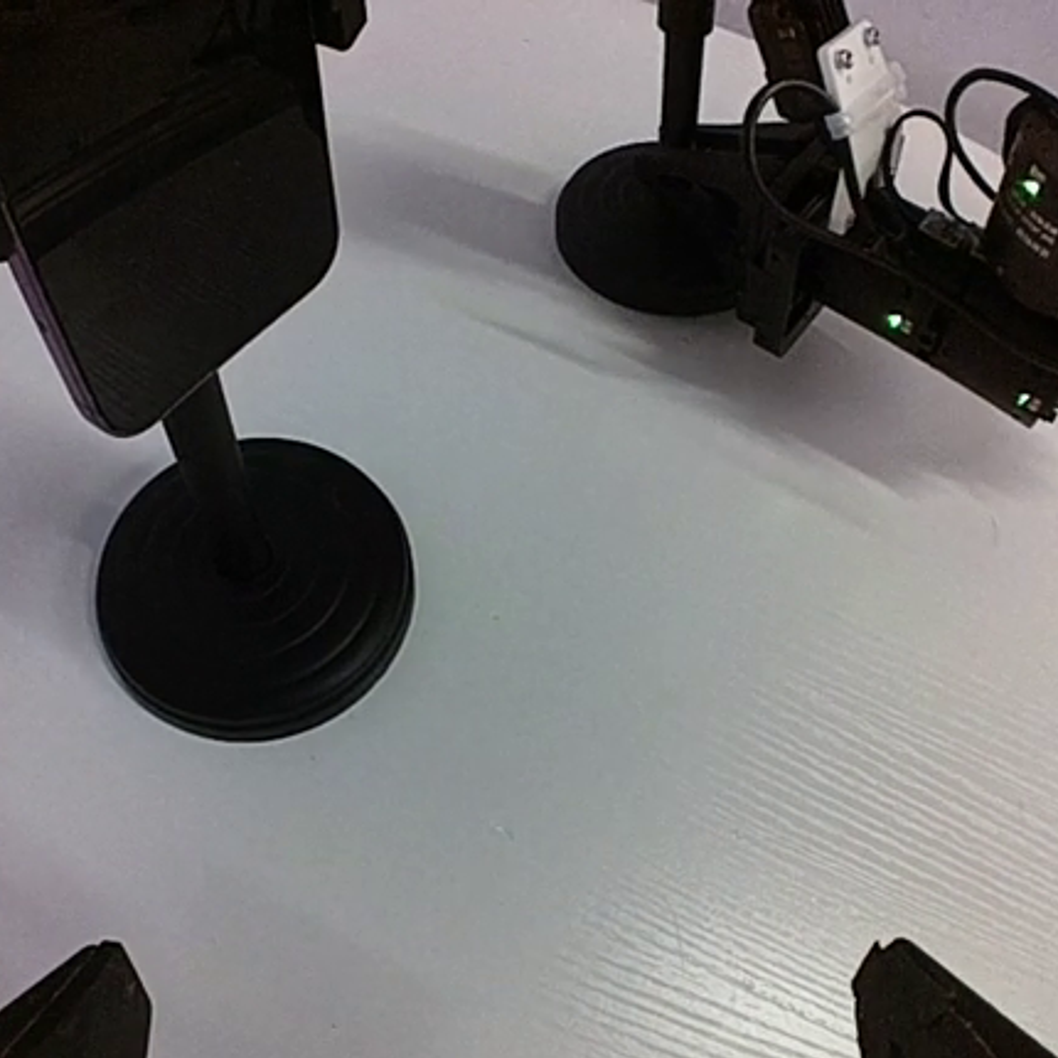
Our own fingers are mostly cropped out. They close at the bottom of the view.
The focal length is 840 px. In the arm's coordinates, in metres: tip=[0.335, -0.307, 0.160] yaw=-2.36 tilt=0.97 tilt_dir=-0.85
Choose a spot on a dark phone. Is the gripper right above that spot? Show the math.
Dark phone: at (151, 134)
Going straight down, the gripper lands at: (450, 1015)
Offset right in the picture ≈ -0.059 m
Offset up in the picture ≈ 0.115 m
Picture right, in the arm's axes = (cos(yaw), sin(yaw)) = (cos(-2.36), sin(-2.36)) = (-0.710, -0.704)
Picture up, in the arm's axes = (-sin(yaw), cos(yaw)) = (0.704, -0.710)
Move = offset right × picture right + offset up × picture up = -0.059 × (-0.710, -0.704) + 0.115 × (0.704, -0.710) = (0.123, -0.040) m
Target = tip + move = (0.335, -0.307) + (0.123, -0.040) = (0.458, -0.347) m
Distance to move = √(0.123² + (-0.040)²) = 0.129 m
Lined up (within 0.02 m)? 0.129 ≥ 0.02, so no
